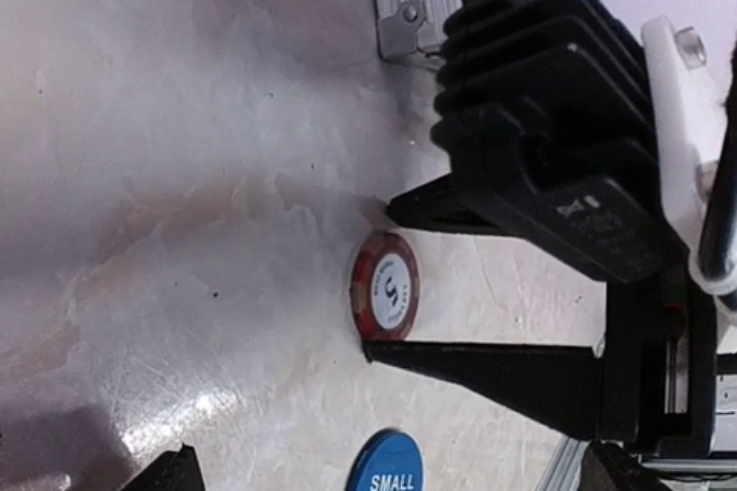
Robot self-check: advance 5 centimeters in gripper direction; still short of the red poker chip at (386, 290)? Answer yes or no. Yes.
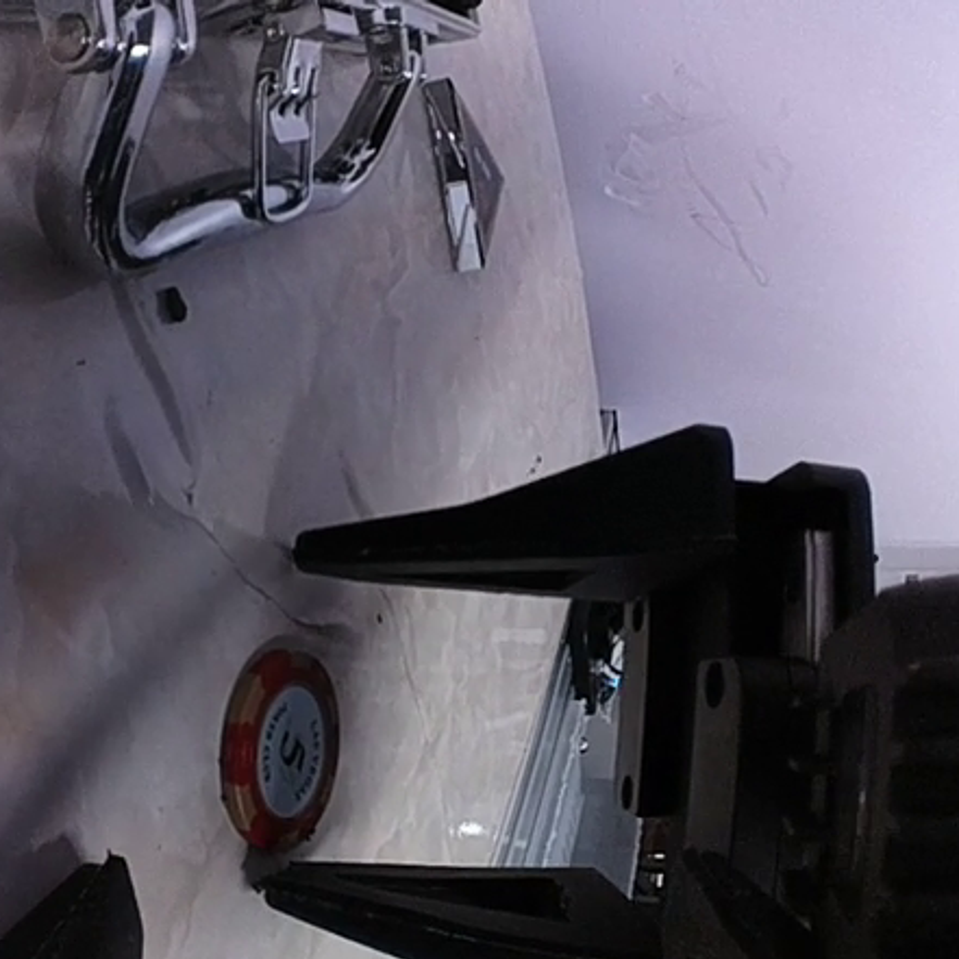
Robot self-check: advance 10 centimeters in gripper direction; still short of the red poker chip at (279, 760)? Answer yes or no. No.
